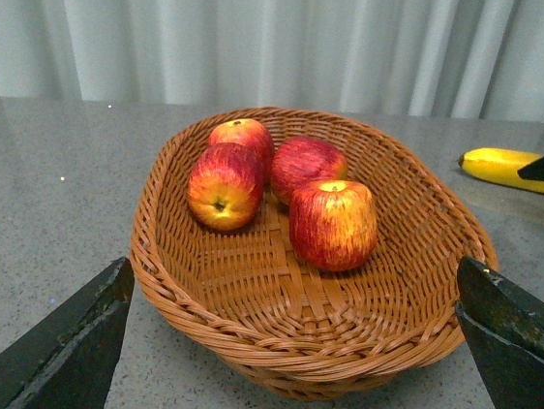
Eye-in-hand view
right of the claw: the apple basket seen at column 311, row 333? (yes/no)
Yes
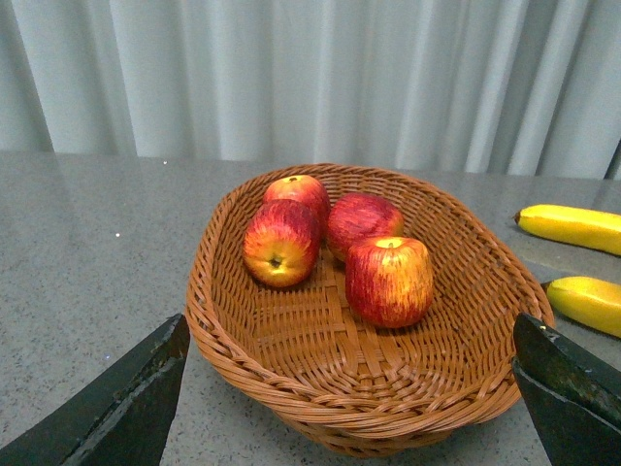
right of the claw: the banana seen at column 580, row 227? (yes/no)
Yes
